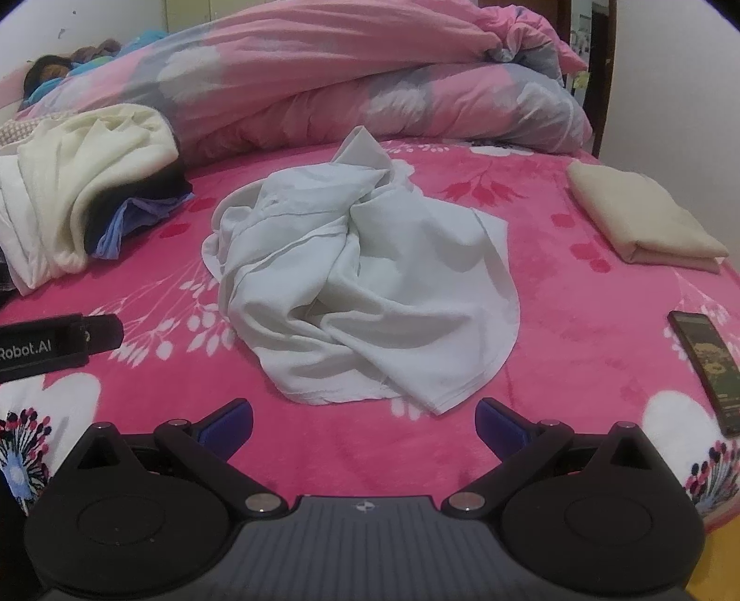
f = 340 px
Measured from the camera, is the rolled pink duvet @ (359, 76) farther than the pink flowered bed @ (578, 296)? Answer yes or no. Yes.
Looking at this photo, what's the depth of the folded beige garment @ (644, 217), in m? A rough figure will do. Close to 0.39 metres.
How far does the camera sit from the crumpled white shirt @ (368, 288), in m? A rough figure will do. Roughly 0.25 metres from the viewpoint.
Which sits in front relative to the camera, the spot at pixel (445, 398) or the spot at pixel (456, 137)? The spot at pixel (445, 398) is nearer the lens.
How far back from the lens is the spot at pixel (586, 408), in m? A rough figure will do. I'd say 0.21 metres.
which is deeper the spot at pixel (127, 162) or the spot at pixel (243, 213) The farther one is the spot at pixel (127, 162).
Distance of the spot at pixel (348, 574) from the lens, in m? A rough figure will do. About 0.04 metres.
